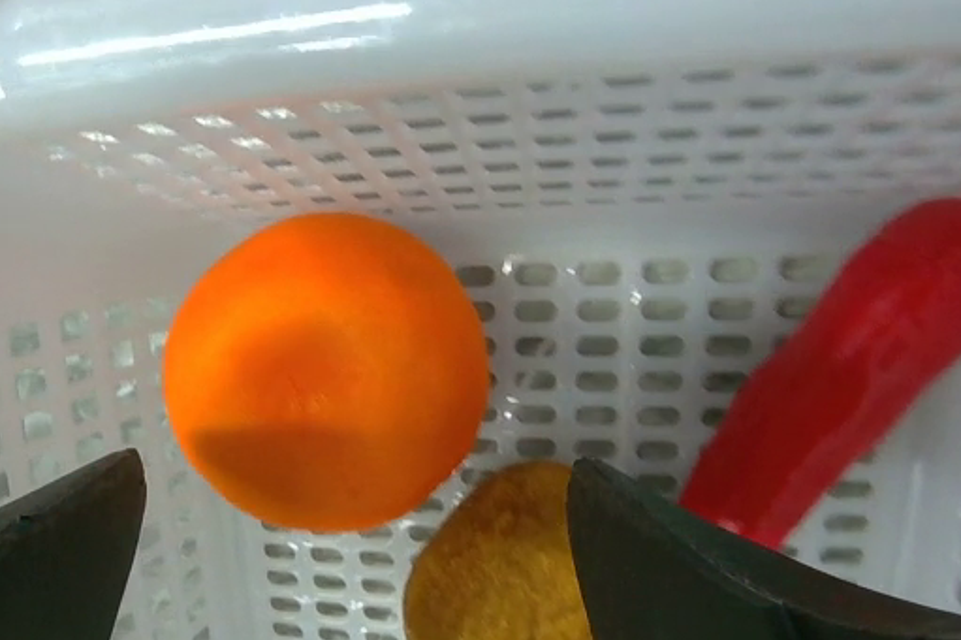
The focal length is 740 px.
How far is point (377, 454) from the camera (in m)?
0.153
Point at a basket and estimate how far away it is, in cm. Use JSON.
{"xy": [647, 134], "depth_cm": 12.1}
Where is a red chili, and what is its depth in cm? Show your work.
Pixel: (881, 336)
Opposite edges: (798, 330), (894, 420)
Span in pixels = √((894 − 798)² + (420 − 330)²) = 132 px
Actual span ≈ 2.6 cm
Depth = focal length × actual span / span in pixels = 740 × 2.6 / 132 = 14.6 cm
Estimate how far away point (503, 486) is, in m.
0.178
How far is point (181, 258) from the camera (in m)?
0.199
